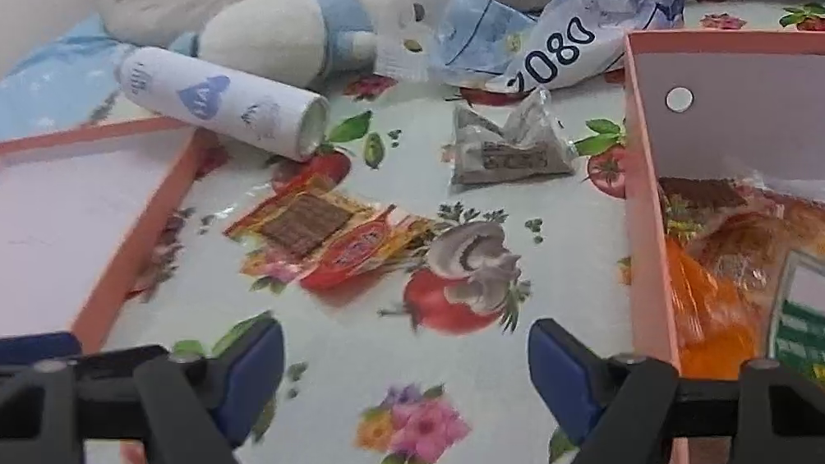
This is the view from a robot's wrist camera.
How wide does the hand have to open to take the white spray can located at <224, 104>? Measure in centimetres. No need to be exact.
6 centimetres
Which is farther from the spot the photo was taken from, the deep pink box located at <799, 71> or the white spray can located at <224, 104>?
Looks like the white spray can.
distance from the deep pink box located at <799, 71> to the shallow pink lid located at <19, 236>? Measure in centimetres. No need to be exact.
66 centimetres
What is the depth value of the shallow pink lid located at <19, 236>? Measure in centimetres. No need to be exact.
It's 50 centimetres away.
